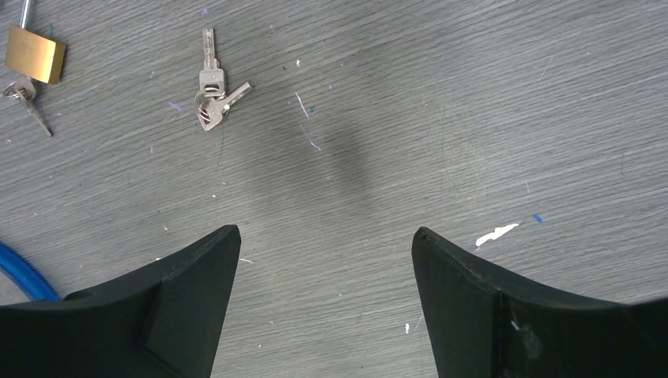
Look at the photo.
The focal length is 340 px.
Give me the depth of the brass padlock at (32, 53). Give it in cm. Just the number.
Answer: 20.3
Tell me how far into the scene pixel (651, 119) sits, measured from the camera. Give it in cm. Just the number.
Answer: 19.7
How far into the scene is pixel (424, 224), counting from the camera? Give it in cm. Just the number.
Answer: 22.3
What is the distance between the camera and pixel (534, 121)? Give it in cm. Just the number.
Answer: 20.2
